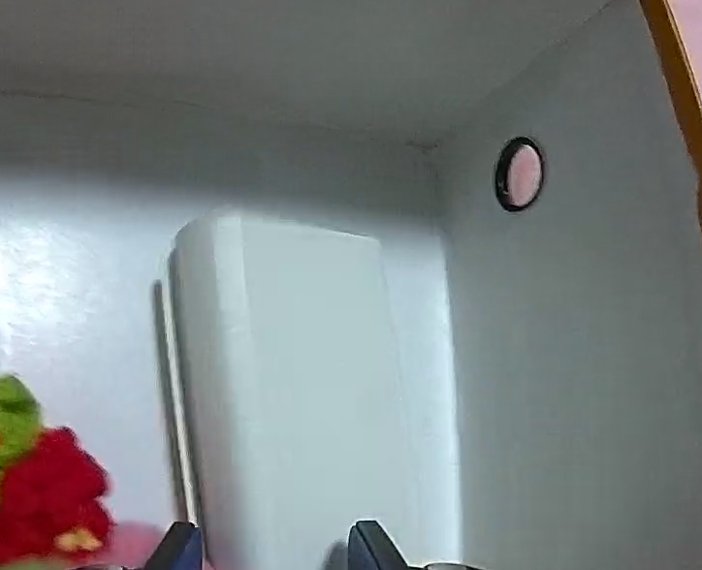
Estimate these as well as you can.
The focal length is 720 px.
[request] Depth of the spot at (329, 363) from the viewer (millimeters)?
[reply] Roughly 173 millimeters.
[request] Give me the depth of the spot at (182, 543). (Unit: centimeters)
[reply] Somewhere near 12.4 centimeters.
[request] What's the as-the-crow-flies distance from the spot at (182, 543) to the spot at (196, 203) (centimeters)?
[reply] About 11.8 centimeters, straight-line.
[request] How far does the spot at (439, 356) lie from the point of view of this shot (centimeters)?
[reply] That's 23.6 centimeters.
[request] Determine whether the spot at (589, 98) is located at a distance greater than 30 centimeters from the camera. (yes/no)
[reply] No
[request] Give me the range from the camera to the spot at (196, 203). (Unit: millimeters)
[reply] About 216 millimeters.
